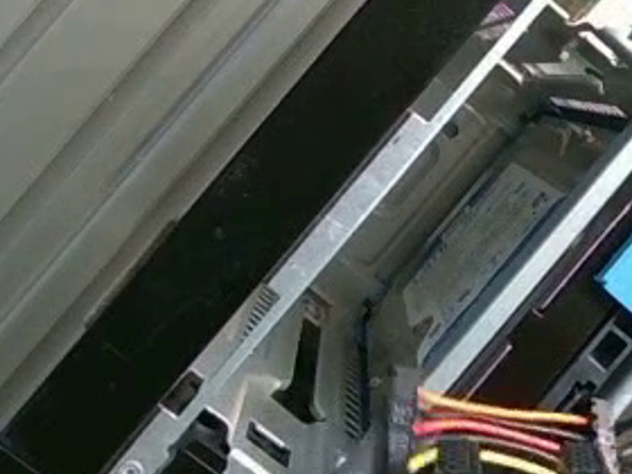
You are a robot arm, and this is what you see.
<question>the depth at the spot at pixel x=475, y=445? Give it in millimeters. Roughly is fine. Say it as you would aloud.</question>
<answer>One hundred forty-five millimetres.</answer>
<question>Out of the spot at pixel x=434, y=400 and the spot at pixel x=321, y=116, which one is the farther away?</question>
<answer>The spot at pixel x=434, y=400.</answer>
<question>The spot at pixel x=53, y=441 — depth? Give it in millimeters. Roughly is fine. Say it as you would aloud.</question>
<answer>One hundred eighty millimetres.</answer>
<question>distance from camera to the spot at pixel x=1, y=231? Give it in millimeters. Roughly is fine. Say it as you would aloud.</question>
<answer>Three hundred fifty-seven millimetres.</answer>
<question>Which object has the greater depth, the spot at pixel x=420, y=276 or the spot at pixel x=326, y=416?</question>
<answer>The spot at pixel x=420, y=276.</answer>
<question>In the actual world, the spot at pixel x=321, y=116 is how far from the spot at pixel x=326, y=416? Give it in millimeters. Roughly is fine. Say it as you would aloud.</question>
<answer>One hundred one millimetres.</answer>
